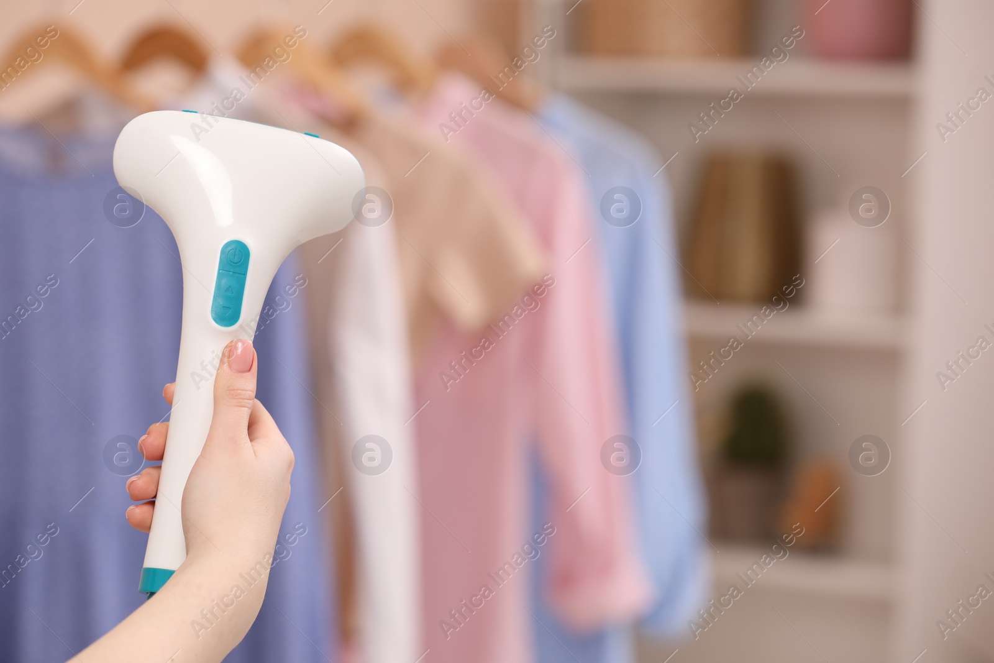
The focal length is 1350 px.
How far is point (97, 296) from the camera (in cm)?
120.9
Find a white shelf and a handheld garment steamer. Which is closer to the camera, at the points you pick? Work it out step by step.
White shelf: pixel (727, 74), depth ≈ 211.0 cm
Handheld garment steamer: pixel (222, 258), depth ≈ 77.0 cm
Comparison: 77.0 < 211.0
Closer: handheld garment steamer
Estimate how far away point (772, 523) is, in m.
2.269
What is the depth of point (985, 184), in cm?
202.5
